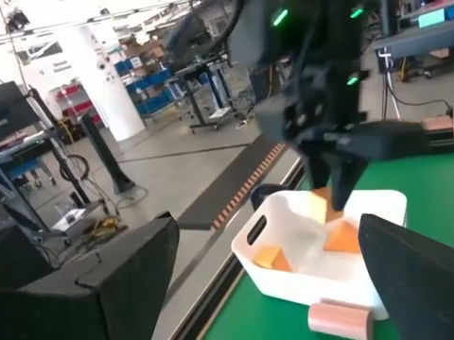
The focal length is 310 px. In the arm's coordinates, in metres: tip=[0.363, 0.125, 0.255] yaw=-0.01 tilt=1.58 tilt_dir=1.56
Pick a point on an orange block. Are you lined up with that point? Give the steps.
Orange block: at (270, 259)
Going straight down, the gripper lands: below the picture
Offset right in the picture ~ -0.034 m
Offset up in the picture ~ 0.228 m
Picture right, in the arm's axes = (cos(yaw), sin(yaw)) = (cos(-0.01), sin(-0.01)) = (1.000, -0.010)
Picture up, in the arm's axes = (-sin(yaw), cos(yaw)) = (0.010, 1.000)
Move = offset right * picture right + offset up * picture up = -0.034 * (1.000, -0.010) + 0.228 * (0.010, 1.000) = (-0.032, 0.228) m
New position = tip + move = (0.363, 0.125) + (-0.032, 0.228) = (0.331, 0.353) m
Length of the move = sqrt((-0.032)**2 + 0.228**2) = 0.230 m
Lined up (within 0.02 m)? 0.230 >= 0.02, so no
